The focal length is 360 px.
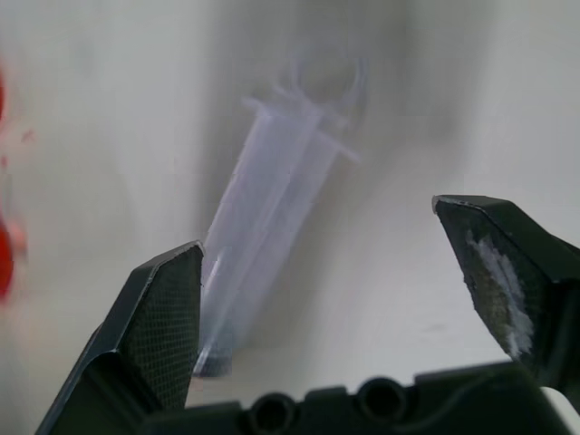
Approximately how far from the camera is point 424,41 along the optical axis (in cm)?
13.2

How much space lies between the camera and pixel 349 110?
0.140m

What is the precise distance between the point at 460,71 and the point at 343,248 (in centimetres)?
7.9

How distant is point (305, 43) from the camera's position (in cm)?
14.7

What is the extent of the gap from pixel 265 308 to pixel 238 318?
1.4 centimetres

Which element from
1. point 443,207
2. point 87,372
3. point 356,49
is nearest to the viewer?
point 87,372

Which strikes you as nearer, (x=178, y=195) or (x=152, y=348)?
(x=152, y=348)

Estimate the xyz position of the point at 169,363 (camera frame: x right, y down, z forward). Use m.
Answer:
(-0.024, 0.030, 0.072)

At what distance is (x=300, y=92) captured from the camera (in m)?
0.147

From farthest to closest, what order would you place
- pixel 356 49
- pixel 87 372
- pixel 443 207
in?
1. pixel 356 49
2. pixel 443 207
3. pixel 87 372

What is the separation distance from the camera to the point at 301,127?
14.7 centimetres

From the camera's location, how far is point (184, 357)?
7.9cm

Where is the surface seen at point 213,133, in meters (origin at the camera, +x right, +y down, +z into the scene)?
(-0.033, -0.039, 0.165)

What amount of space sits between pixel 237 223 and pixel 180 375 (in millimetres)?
90

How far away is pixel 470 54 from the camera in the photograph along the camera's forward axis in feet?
0.420

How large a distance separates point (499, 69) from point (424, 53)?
27 mm

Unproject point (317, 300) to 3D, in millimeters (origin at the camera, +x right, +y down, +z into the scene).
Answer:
(14, 35, 150)

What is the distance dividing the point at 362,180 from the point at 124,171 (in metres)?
0.126

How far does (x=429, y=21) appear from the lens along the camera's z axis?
13.2 centimetres

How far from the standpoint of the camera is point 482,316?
81mm

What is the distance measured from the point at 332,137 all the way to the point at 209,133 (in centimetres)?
5.9

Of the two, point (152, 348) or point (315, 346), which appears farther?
point (315, 346)

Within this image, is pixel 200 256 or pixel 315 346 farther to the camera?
pixel 315 346
